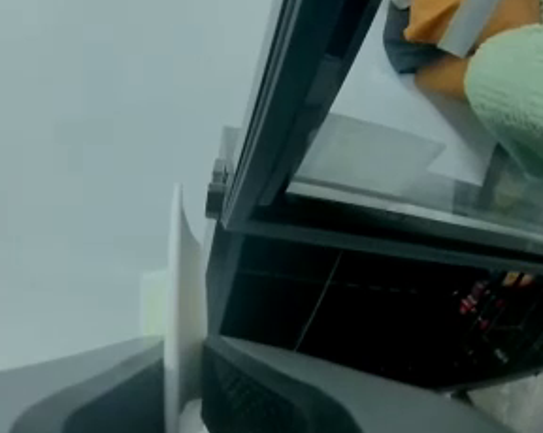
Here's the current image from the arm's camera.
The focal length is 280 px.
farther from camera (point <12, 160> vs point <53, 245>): Point <53, 245>
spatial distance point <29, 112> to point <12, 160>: 177 millimeters
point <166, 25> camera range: 565 millimeters
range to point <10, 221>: 708 millimeters
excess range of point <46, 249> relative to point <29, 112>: 200 millimeters
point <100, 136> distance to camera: 655 millimeters
